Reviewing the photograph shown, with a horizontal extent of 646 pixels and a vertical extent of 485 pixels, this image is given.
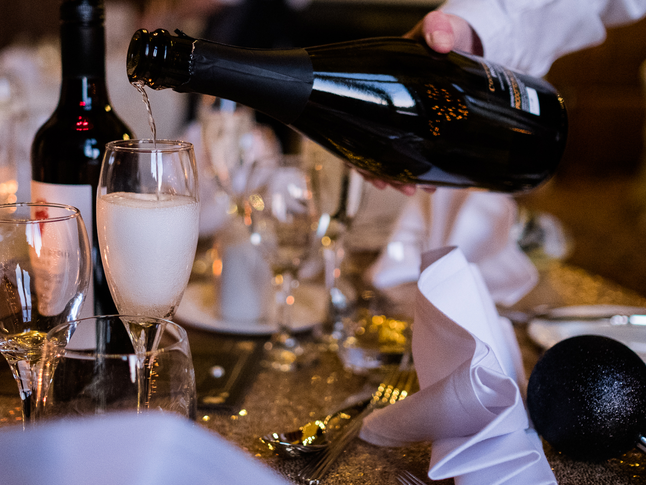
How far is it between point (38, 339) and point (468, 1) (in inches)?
26.2

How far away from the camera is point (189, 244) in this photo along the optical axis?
599mm

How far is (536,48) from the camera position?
40.5 inches

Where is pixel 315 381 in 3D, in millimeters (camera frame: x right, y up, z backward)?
(-9, -153, -786)

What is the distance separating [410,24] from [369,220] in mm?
5280

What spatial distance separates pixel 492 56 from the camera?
0.95 metres

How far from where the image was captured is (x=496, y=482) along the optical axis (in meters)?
0.53

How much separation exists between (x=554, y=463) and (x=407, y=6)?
245 inches

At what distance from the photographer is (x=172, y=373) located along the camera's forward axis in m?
0.49

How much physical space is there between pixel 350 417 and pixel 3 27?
5.18 metres

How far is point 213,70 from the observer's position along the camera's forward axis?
60cm

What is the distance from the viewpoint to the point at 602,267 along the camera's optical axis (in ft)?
13.1

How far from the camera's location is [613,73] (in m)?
7.08

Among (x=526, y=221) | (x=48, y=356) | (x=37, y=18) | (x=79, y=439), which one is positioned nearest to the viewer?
(x=79, y=439)

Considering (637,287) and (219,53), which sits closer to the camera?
(219,53)

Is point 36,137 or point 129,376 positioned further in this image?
point 36,137

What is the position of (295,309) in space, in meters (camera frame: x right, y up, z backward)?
(-0.04, -0.09, -1.00)

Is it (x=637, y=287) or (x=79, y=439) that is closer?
(x=79, y=439)

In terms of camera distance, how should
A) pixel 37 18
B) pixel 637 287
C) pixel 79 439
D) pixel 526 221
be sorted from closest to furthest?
1. pixel 79 439
2. pixel 526 221
3. pixel 637 287
4. pixel 37 18

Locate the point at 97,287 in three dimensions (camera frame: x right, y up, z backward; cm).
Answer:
(-22, -4, -70)

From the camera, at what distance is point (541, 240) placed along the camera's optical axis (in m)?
1.22

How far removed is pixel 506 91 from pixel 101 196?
44 centimetres

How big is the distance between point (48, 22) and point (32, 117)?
4235mm
